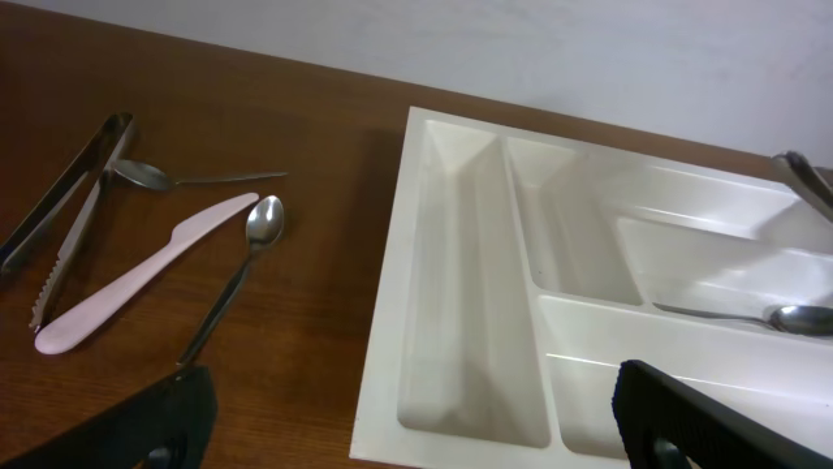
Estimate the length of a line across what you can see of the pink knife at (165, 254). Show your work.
True size: about 16.2 cm
Opposite edges: (40, 351), (244, 194)
Size in the image = sqrt((244 - 40)^2 + (351 - 194)^2) = 257 px
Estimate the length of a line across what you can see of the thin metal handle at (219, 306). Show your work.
True size: about 8.0 cm
Opposite edges: (181, 365), (249, 263)
Size in the image = sqrt((249 - 181)^2 + (365 - 263)^2) = 123 px
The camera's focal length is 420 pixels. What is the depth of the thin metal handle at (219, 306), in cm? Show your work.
Depth = focal length * true size / size in the image = 420 * 8.0 / 123 = 27.3 cm
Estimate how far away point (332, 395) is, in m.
0.24
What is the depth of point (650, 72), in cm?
57.2
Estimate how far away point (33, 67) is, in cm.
43.2
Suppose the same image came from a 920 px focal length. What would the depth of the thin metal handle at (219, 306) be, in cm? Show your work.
Depth = focal length * true size / size in the image = 920 * 8.0 / 123 = 59.8 cm
